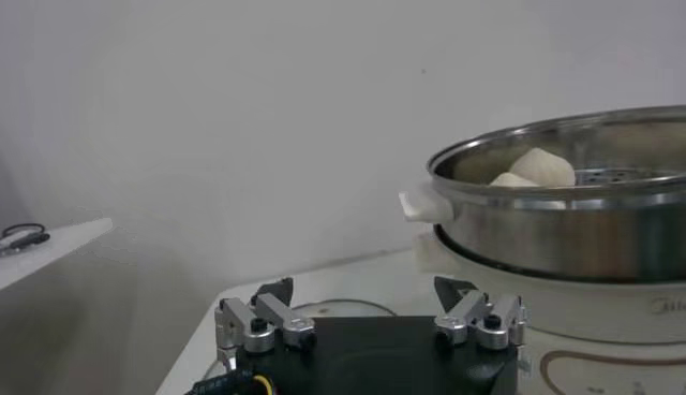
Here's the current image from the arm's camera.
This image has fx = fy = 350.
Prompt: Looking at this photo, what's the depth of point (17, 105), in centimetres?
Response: 61.9

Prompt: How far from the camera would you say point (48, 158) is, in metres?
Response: 0.647

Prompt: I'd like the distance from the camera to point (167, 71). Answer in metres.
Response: 0.607

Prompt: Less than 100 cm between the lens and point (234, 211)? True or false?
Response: true

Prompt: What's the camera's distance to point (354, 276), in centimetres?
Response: 64.6

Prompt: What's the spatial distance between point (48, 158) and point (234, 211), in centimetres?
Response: 35.2

